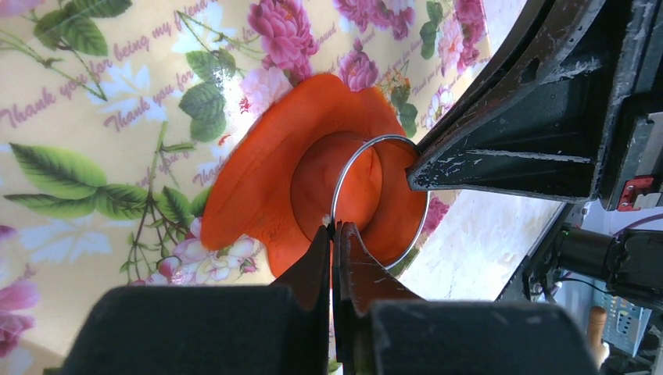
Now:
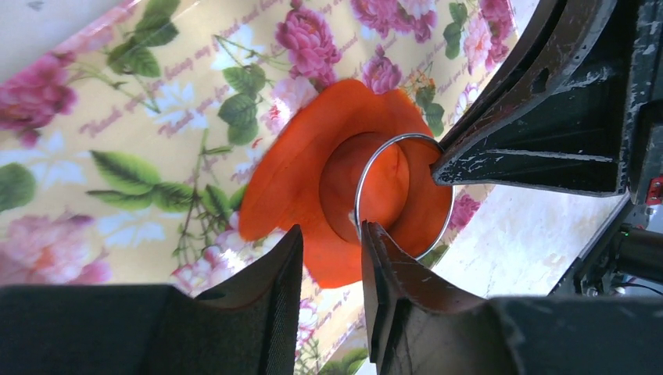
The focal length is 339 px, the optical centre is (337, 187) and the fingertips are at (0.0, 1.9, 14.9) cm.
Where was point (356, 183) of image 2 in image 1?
[334, 184]
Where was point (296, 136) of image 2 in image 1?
[268, 133]
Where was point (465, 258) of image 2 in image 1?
[431, 260]
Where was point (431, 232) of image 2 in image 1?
[405, 237]
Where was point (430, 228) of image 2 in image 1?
[403, 234]
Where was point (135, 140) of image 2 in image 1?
[74, 132]
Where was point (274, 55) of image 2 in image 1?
[246, 40]
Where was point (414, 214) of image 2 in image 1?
[386, 219]
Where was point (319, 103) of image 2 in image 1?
[293, 98]
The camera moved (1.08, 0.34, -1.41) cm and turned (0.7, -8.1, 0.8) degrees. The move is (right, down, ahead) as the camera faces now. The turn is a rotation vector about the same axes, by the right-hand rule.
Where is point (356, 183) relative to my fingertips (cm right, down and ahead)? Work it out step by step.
In image 1: (334, 184)
Lens distortion: small
With the camera's turn undone = (334, 184) rotated by (-0.7, 8.1, -0.8) degrees = (382, 188)
Disparity in x = 382 − 356 = 26 px
Pixels from centre = 382 − 337 = 45 px
Depth = (focal length × move right − pixels from centre × move ahead) / disparity = (339 × 1.08 − 45 × (-1.41)) / 26 = (366.12 − (-63.45)) / 26 = 429.57 / 26 = 16.5 cm
Right of the camera = (x − centre x) × depth / focal length = (356 − 337) × 16.5 / 339 = 0.9 cm
Down from the camera = (y − centre y) × depth / focal length = (183 − 187) × 16.5 / 339 = -0.2 cm
Offset = (right, down, depth) − fingertips = (0.9, -0.2, 16.5) − (0.0, 1.9, 14.9) = (0.9, -2.1, 1.6) cm
Would closing now pinch that exact spot? no
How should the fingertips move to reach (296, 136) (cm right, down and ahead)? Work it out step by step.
In image 1: (268, 133)
Lens distortion: small
With the camera's turn undone = (268, 133) rotated by (-0.7, 8.1, -0.8) degrees = (316, 139)
Disparity in x = 316 − 296 = 20 px
Pixels from centre = 316 − 337 = -21 px
Depth = (focal length × move right − pixels from centre × move ahead) / disparity = (339 × 1.08 − (-21) × (-1.41)) / 20 = (366.12 − 29.61) / 20 = 336.51 / 20 = 16.8 cm
Right of the camera = (x − centre x) × depth / focal length = (296 − 337) × 16.8 / 339 = -2.0 cm
Down from the camera = (y − centre y) × depth / focal length = (136 − 187) × 16.8 / 339 = -2.5 cm
Offset = (right, down, depth) − fingertips = (-2.0, -2.5, 16.8) − (0.0, 1.9, 14.9) = (-2.0, -4.4, 1.9) cm
Would closing now pinch that exact spot? no
